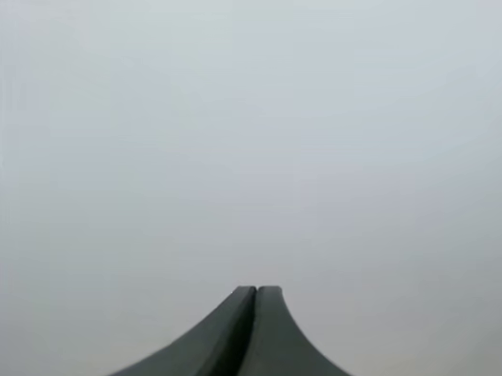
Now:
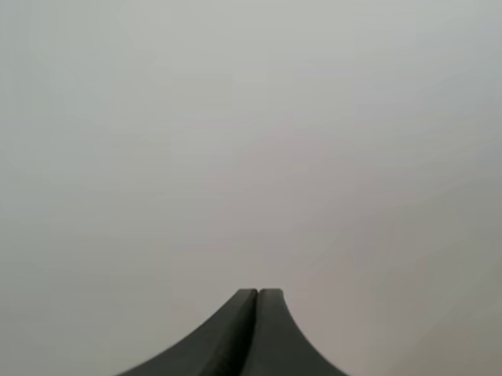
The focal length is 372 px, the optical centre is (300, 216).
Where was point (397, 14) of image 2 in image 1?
out of view
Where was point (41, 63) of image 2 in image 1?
out of view
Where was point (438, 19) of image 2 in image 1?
out of view
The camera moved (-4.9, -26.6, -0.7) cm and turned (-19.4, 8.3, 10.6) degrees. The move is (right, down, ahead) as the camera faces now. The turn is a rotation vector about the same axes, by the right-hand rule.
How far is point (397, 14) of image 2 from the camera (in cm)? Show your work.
In image 1: out of view, so can't triangulate
Depth by eye ≈ 35.0 cm
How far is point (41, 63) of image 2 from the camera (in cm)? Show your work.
In image 1: out of view, so can't triangulate
Depth by eye ≈ 32.6 cm
